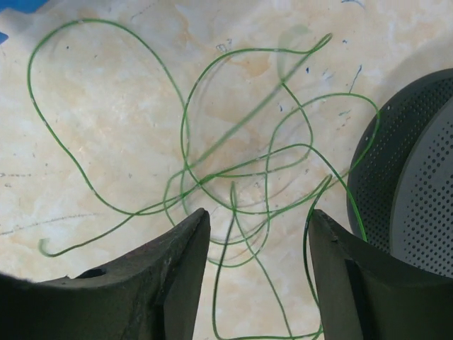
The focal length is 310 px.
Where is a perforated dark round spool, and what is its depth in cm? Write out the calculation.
Location: (413, 106)
Edge pixels: (362, 222), (444, 70)
Span in pixels = sqrt((444 - 362)**2 + (222 - 70)**2) = 173 px
Physical span ~ 14.2 cm
Depth = focal length * physical span / span in pixels = 310 * 14.2 / 173 = 25.4 cm
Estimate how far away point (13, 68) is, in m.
0.191
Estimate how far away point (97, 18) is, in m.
0.194
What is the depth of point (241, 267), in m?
0.253
